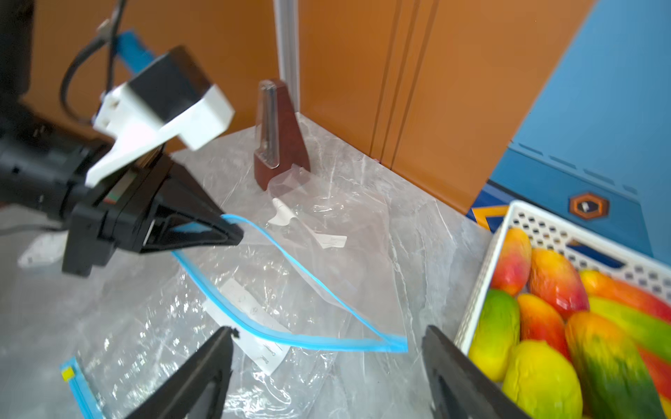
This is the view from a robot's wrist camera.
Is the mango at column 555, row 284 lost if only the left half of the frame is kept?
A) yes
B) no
A)
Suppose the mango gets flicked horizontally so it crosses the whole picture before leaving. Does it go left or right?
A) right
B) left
B)
